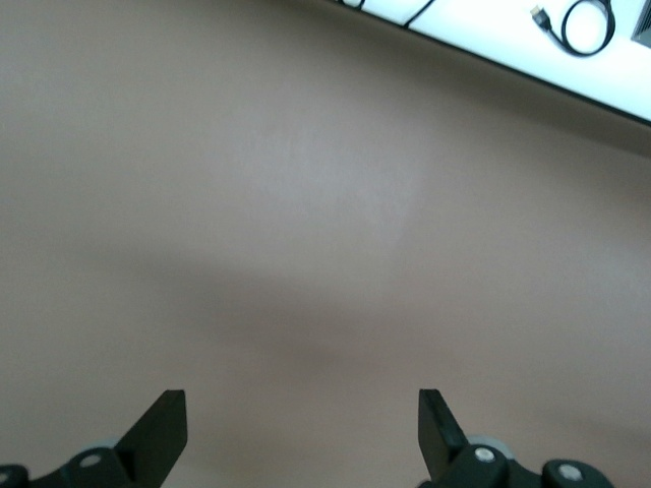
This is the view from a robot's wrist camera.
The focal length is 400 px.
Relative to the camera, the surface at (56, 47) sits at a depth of 54 centimeters.
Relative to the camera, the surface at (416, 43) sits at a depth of 58 centimeters.
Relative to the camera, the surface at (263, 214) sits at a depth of 58 centimeters.
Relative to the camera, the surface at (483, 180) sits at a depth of 60 centimeters.
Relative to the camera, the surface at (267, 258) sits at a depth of 58 centimeters.
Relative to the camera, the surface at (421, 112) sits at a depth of 59 centimeters.
